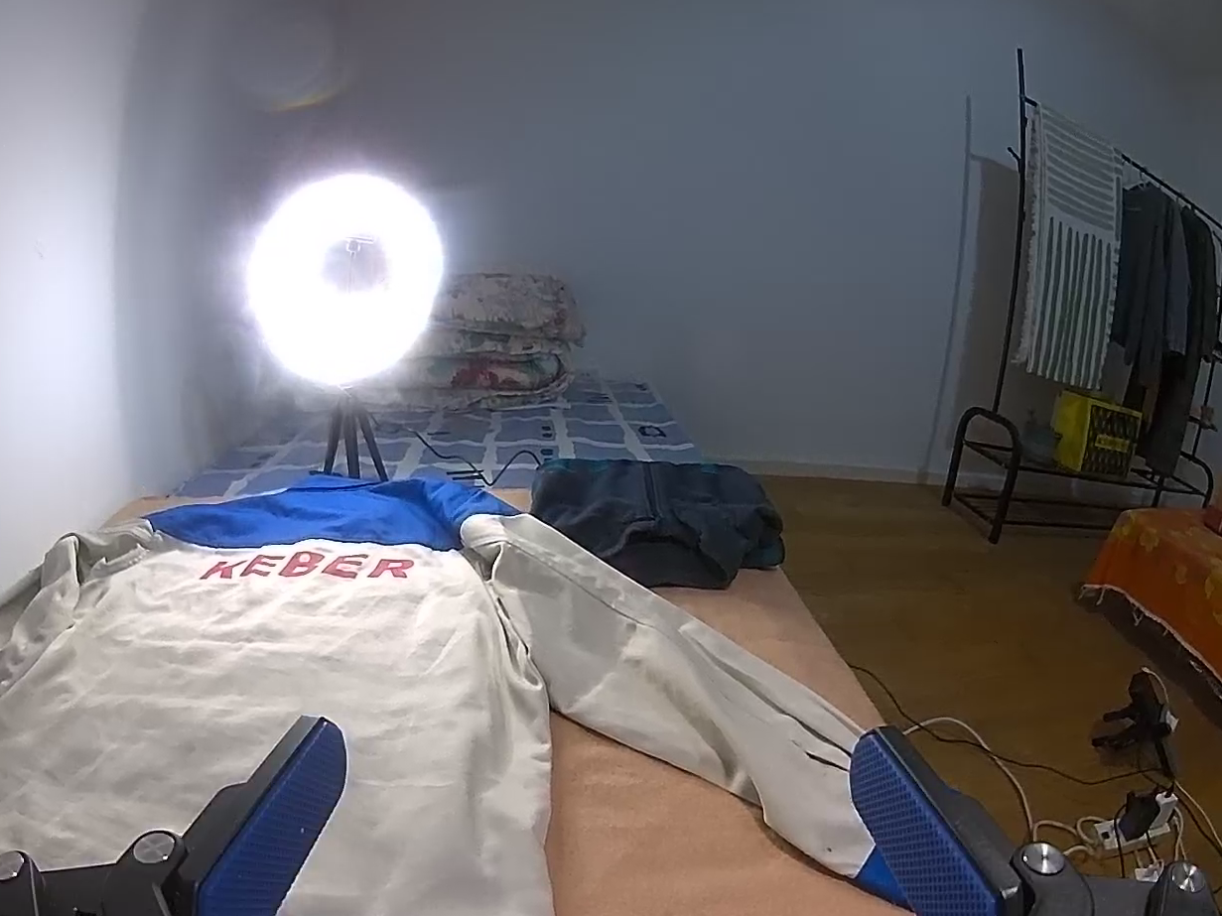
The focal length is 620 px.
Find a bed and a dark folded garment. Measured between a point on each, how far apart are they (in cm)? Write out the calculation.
Bed: at (689, 867), depth ≈ 32.6 cm
Dark folded garment: at (659, 525), depth ≈ 60.1 cm
Gap in the image plane ≈ 20.6 cm
Depth gap = 60.1 - 32.6 = 27.5 cm
Distance = √(gap in the image plane² + depth gap²) = √(20.6² + 27.5²) = 34.4 cm
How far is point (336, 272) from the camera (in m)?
0.769
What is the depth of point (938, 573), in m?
1.289
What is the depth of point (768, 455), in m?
1.903
